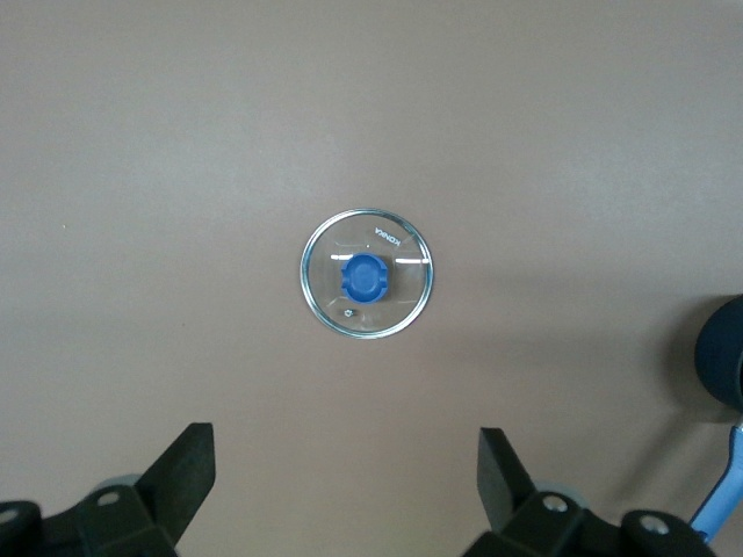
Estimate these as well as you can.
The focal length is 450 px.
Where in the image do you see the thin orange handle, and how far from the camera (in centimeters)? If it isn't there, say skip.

skip

Before the grasp: does the lid fit within a 8.3cm grip aperture? Reply YES or NO. If it isn't there, say skip.

NO.

